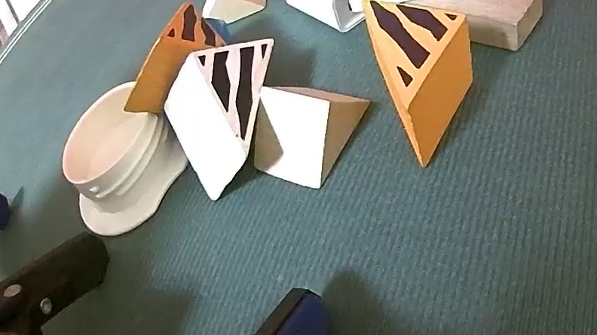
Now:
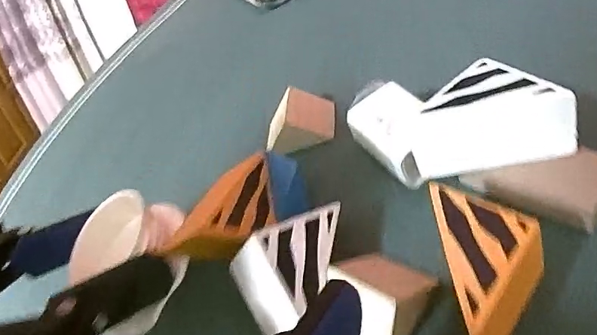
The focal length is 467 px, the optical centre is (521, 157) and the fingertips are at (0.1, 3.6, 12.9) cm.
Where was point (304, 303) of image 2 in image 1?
[237, 119]
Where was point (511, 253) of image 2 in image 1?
[441, 36]
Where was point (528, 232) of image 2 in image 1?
[457, 20]
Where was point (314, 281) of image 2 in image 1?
[248, 97]
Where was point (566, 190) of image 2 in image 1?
[491, 8]
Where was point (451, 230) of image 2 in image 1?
[383, 27]
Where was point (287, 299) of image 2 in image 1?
[221, 114]
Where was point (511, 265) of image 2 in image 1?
[441, 44]
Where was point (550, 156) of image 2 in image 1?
out of view
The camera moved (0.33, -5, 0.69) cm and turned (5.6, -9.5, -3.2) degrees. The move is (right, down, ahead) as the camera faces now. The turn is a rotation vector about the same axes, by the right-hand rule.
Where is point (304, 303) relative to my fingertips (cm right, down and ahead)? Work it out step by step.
Same point in image 1: (237, 119)
Lens distortion: too large to triangulate
Depth by eye: about 13.0 cm
Right of the camera: about -6.8 cm
Down from the camera: about 4.6 cm
Offset = (right, down, depth) - fingertips = (-6.8, 4.6, 13.0) - (0.1, 3.6, 12.9) = (-6.9, 1.0, 0.1) cm
Would the fingertips close on that exact spot? no
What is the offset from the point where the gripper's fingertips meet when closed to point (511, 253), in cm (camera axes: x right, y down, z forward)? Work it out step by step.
Same point in image 1: (441, 36)
Lens distortion: small
Without the rotation = (441, 36) rotated by (-5.6, 9.5, 3.2) degrees = (525, 83)
Disparity in y = 83 - 253 = -170 px
Pixels from centre = 83 - 157 = -74 px
Depth = (focal length * move down - pixels from centre * move ahead) / disparity = (467 * (-5) - (-74) * 0.69) / (-170) = (-2335 - (-51.06)) / (-170) = -2283.94 / (-170) = 13.4 cm
Right of the camera = (x - centre x) * depth / focal length = (511 - 521) * 13.4 / 467 = -0.3 cm
Down from the camera = (y - centre y) * depth / focal length = (253 - 157) * 13.4 / 467 = 2.8 cm
Offset = (right, down, depth) - fingertips = (-0.3, 2.8, 13.4) - (0.1, 3.6, 12.9) = (-0.4, -0.8, 0.5) cm
Would the fingertips close on that exact spot? maybe
